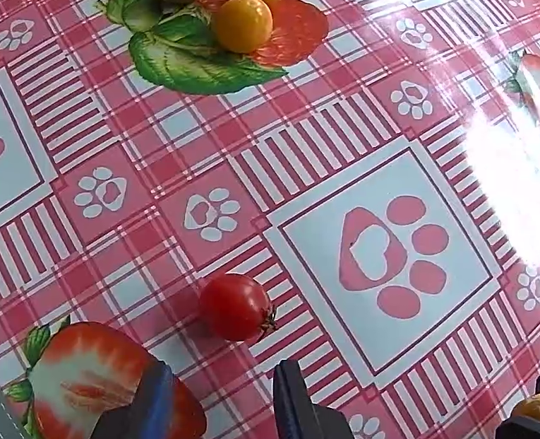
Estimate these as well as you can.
Q: Taking the surface at (373, 431) as the reference, how far behind it is the surface at (425, 86) in depth?
A: 41 millimetres behind.
Q: Depth reading at the surface at (50, 28)?
A: It's 164 millimetres away.
Q: Camera distance of the surface at (308, 55)?
A: Roughly 175 millimetres.
Q: Next, the distance between the surface at (373, 431) and the surface at (308, 55).
A: Just about 149 millimetres.
